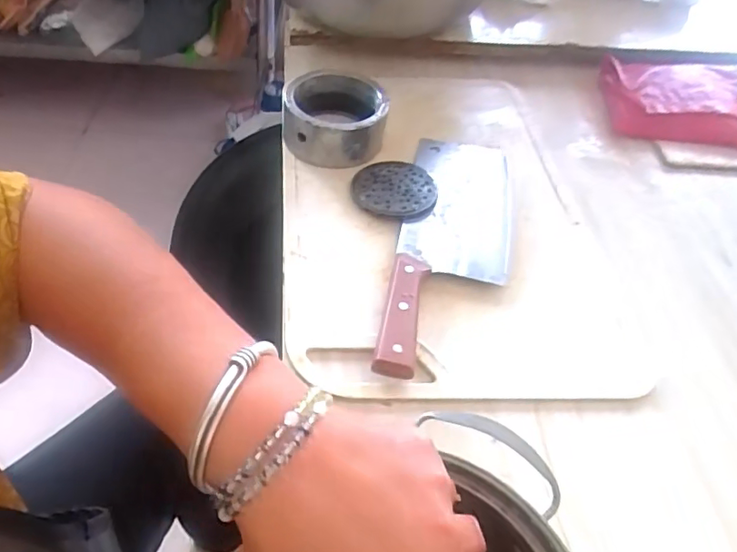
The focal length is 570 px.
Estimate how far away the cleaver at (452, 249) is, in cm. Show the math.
Edge pixels: (460, 144), (411, 379)
True size ≈ 20.9 cm
Apparent size = √((460 - 411)² + (379 - 144)²) = 240 px
Distance = focal length × true size / apparent size = 570 × 20.9 / 240 = 49.6 cm
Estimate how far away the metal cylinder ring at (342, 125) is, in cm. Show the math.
Edge pixels: (282, 118), (387, 118)
True size ≈ 10.8 cm
Apparent size = 387 - 282 = 105 px
Distance = focal length × true size / apparent size = 570 × 10.8 / 105 = 58.6 cm
